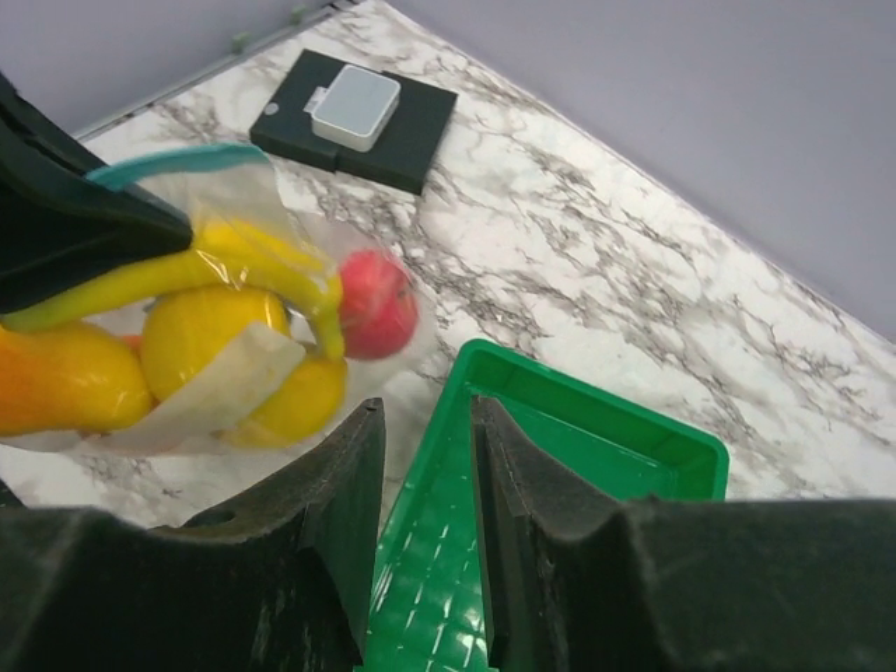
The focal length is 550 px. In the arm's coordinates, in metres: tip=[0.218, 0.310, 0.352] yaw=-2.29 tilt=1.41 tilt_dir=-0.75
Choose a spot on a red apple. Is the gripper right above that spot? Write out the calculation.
Red apple: at (381, 315)
Going straight down, the gripper lands at: (380, 578)
Error right in the picture ≈ -0.014 m
Error up in the picture ≈ 0.107 m
Picture right, in the arm's axes = (cos(yaw), sin(yaw)) = (cos(-2.29), sin(-2.29)) = (-0.659, -0.752)
Picture up, in the arm's axes = (-sin(yaw), cos(yaw)) = (0.752, -0.659)
Move = error right · picture right + error up · picture up = -0.014 · (-0.659, -0.752) + 0.107 · (0.752, -0.659) = (0.090, -0.060) m
Target = tip + move = (0.218, 0.310) + (0.090, -0.060) = (0.308, 0.250) m
Distance to move = √(0.090² + (-0.060)²) = 0.108 m
Lined up (within 0.02 m)? 0.108 ≥ 0.02, so no
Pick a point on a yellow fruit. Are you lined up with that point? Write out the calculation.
Yellow fruit: at (191, 325)
Going straight down, the gripper lands at: (380, 578)
Error right in the picture ≈ -0.104 m
Error up in the picture ≈ 0.081 m
Picture right, in the arm's axes = (cos(yaw), sin(yaw)) = (cos(-2.29), sin(-2.29)) = (-0.659, -0.752)
Picture up, in the arm's axes = (-sin(yaw), cos(yaw)) = (0.752, -0.659)
Move = error right · picture right + error up · picture up = -0.104 · (-0.659, -0.752) + 0.081 · (0.752, -0.659) = (0.129, 0.025) m
Target = tip + move = (0.218, 0.310) + (0.129, 0.025) = (0.347, 0.335) m
Distance to move = √(0.129² + 0.025²) = 0.131 m
Lined up (within 0.02 m)? 0.131 ≥ 0.02, so no
